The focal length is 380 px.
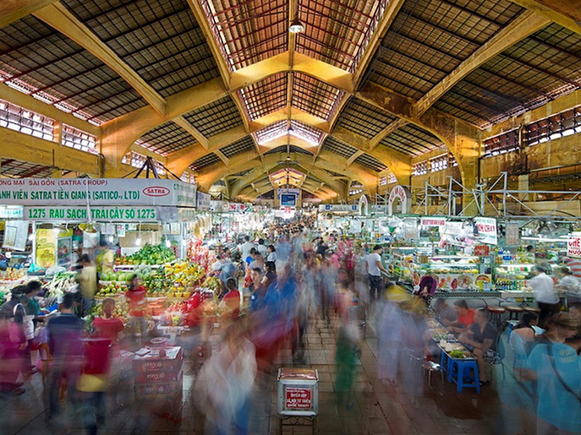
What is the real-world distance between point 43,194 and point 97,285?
3.07 m

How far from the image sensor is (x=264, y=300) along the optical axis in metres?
5.04

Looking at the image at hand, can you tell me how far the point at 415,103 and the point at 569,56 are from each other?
5.35 metres

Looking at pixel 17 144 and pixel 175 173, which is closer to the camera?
pixel 17 144

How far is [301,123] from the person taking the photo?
20.5 m

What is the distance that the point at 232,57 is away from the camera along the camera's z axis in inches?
472

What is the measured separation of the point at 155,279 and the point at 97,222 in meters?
2.24

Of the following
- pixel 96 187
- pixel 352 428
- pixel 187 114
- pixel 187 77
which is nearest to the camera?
pixel 352 428

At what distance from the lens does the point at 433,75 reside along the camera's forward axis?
36.2ft

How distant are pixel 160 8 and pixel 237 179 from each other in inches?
977

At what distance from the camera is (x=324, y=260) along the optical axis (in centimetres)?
1093

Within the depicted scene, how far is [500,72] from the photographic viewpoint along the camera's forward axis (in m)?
9.54

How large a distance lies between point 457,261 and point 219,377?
766 centimetres

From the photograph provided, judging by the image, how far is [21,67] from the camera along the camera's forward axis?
8.09 m

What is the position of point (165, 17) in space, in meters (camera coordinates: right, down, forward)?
(-2.70, -4.32, 8.22)

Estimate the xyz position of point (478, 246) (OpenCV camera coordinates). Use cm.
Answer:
(398, 61, 805)

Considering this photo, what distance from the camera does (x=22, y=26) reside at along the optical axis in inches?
276

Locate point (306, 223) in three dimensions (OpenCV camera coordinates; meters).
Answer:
(1.45, 0.54, 35.38)

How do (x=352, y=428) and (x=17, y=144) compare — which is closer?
(x=352, y=428)

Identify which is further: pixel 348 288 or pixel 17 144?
pixel 17 144

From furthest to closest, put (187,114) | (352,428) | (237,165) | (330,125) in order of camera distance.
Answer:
(237,165) > (330,125) > (187,114) > (352,428)

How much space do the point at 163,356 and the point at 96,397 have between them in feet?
2.72

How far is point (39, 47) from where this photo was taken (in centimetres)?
769
